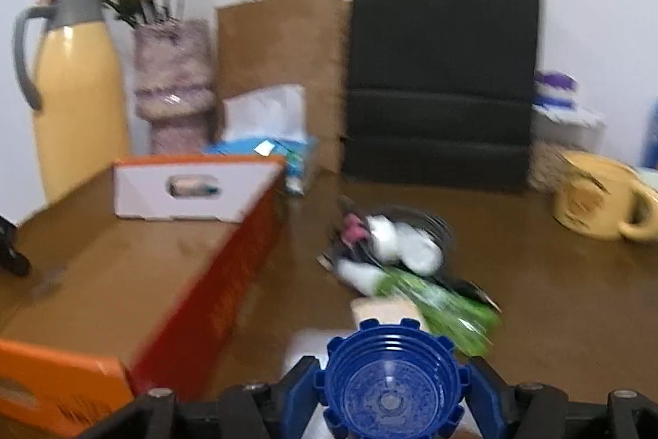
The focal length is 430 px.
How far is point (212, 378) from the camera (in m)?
0.252
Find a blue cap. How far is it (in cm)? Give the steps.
Pixel: (393, 386)
Edge pixels: (318, 391), (466, 388)
Size in pixels = √((466 - 318)² + (391 - 388)²) = 148 px
Real size ≈ 4.3 cm
Depth = focal length · real size / size in pixels = 430 · 4.3 / 148 = 12.5 cm
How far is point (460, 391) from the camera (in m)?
0.120
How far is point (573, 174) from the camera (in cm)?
46.6
